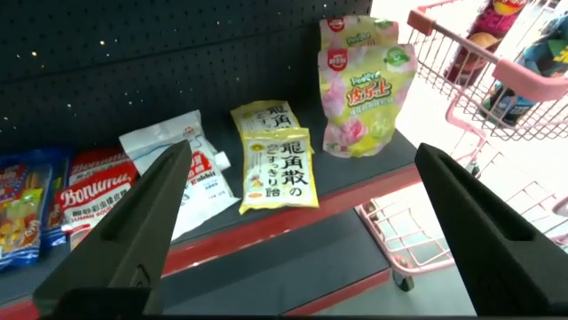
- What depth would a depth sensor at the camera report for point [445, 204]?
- about 10.7 cm
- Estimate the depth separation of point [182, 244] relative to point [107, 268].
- about 38.2 cm
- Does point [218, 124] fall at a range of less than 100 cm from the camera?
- yes
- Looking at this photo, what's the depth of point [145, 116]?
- about 59.0 cm
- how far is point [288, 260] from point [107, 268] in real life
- about 79.8 cm
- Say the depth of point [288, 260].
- about 82.8 cm
